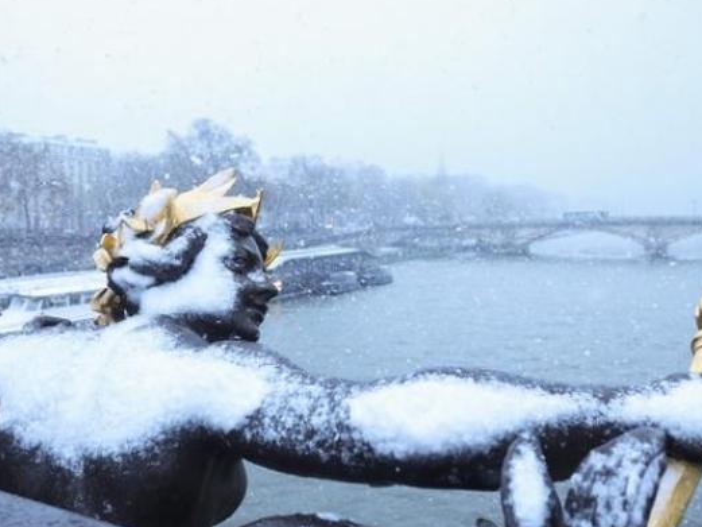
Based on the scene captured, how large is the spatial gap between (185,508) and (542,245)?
62835 mm

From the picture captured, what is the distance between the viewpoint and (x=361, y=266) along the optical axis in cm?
3819

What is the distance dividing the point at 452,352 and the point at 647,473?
22646 millimetres

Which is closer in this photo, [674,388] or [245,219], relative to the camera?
[674,388]

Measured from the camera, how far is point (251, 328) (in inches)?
76.4

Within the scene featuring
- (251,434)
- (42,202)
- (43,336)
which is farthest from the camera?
(42,202)

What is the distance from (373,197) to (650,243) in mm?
24870

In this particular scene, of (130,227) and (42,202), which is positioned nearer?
(130,227)

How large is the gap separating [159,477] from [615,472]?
0.84 meters

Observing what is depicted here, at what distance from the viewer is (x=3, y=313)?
2049 centimetres

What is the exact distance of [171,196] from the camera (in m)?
2.02

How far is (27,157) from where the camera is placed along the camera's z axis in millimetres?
38819

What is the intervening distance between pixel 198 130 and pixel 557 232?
23127 millimetres

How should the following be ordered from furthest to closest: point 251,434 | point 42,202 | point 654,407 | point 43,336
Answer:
point 42,202, point 43,336, point 251,434, point 654,407

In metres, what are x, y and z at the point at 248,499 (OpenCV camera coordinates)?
(-1.45, 3.33, 12.57)

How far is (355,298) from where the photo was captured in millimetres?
33304

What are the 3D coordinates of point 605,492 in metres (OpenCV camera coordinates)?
(0.33, 0.29, 1.13)

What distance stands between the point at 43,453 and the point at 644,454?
1129 millimetres

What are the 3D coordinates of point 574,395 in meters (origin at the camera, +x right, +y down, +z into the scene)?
(0.34, 0.20, 1.33)

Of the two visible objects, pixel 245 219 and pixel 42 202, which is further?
pixel 42 202

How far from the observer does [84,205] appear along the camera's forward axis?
48723 millimetres

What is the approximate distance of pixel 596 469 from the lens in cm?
116

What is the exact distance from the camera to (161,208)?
1.99 m
